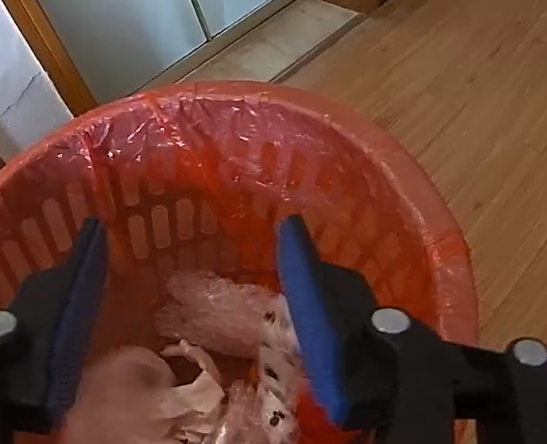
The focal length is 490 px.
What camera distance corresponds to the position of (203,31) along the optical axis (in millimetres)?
1509

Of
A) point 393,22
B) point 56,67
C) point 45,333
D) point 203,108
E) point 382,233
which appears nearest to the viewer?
point 45,333

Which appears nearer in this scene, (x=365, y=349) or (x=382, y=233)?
(x=365, y=349)

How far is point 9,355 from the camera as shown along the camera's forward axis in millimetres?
70

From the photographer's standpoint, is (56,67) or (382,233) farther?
(56,67)

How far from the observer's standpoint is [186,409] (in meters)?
0.338

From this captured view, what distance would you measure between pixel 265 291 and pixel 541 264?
792 mm

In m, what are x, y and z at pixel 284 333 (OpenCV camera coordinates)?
(0.008, 0.072, 0.311)

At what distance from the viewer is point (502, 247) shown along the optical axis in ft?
3.148

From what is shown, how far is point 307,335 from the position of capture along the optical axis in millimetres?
90

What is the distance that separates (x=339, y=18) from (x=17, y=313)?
5.428 ft

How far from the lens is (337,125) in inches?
8.96

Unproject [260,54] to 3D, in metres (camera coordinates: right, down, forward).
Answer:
(-0.037, -0.545, 1.531)

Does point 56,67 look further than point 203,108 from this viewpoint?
Yes

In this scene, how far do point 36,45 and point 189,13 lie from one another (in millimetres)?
673

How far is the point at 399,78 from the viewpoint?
132.5 centimetres

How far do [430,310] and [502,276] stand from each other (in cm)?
85.8

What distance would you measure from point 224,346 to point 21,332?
0.968ft

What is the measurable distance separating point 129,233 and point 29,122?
2.714 ft

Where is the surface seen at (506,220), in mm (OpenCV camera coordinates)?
(511, 20, 991)

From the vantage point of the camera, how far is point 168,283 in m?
0.381

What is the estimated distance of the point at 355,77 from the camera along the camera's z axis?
1.369m

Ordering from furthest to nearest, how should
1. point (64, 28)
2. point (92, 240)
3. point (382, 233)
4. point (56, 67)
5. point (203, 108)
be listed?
point (64, 28) → point (56, 67) → point (203, 108) → point (382, 233) → point (92, 240)
